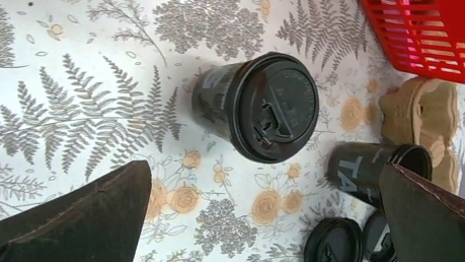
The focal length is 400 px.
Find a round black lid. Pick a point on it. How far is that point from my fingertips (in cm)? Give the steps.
Where the fingertips would meet: pixel (266, 172), depth ~ 14.9 cm
Round black lid: pixel (279, 100), depth ~ 31.3 cm
Ahead = object depth - fingertip depth = 31.3 - 14.9 = 16.4 cm
Right of the fingertips ~ 0.9 cm
Down from the fingertips ~ -3.7 cm
Total distance = sqrt(ahead**2 + right**2 + down**2) = sqrt(16.4**2 + 0.9**2 + (-3.7)**2) = 16.8 cm
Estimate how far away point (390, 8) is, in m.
0.468
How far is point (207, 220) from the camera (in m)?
0.404
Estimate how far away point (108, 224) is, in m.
0.113
